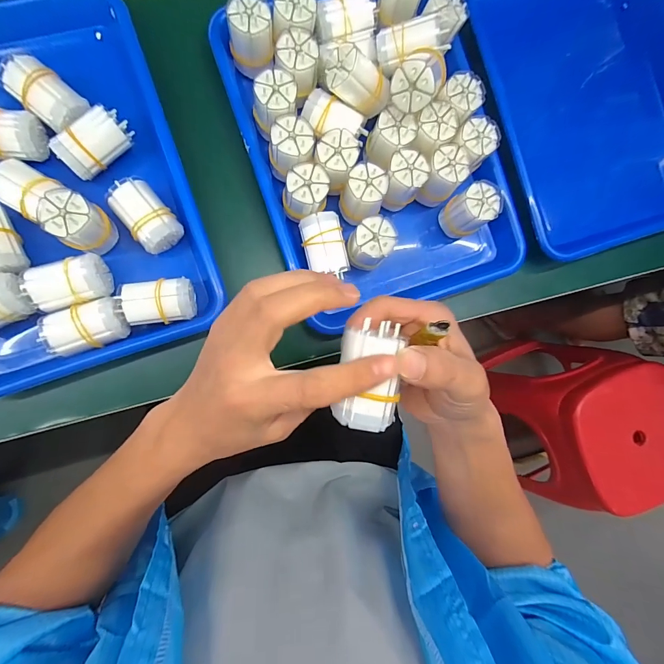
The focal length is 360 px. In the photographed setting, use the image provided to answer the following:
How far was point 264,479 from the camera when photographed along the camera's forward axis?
441 mm

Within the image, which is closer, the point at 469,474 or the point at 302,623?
the point at 302,623

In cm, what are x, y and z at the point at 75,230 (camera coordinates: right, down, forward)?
(-20.6, -8.2, 29.2)

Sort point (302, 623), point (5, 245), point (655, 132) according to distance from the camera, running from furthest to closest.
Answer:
point (655, 132)
point (5, 245)
point (302, 623)

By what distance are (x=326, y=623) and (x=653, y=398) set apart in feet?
2.76

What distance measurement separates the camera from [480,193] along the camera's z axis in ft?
1.12

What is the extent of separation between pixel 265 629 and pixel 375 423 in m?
0.16

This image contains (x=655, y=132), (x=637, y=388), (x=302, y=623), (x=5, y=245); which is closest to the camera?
(x=302, y=623)

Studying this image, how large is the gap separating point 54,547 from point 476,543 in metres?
0.36

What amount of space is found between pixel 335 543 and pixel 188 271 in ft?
0.96

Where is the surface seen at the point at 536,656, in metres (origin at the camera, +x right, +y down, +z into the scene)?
(0.125, 0.198, 0.222)

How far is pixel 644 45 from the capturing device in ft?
1.44

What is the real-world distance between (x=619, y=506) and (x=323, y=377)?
86.0cm

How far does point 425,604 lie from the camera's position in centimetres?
24.9

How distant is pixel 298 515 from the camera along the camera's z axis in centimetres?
37.7

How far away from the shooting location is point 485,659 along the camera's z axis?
0.20 m

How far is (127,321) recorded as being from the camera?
0.32 meters

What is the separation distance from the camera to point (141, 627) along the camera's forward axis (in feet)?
0.71

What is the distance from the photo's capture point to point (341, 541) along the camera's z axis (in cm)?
33.5

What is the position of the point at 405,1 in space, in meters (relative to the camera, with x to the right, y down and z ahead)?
(0.070, -0.315, 0.346)

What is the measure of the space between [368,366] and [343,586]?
0.645 ft

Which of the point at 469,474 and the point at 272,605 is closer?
the point at 272,605

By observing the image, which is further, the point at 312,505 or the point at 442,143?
the point at 312,505
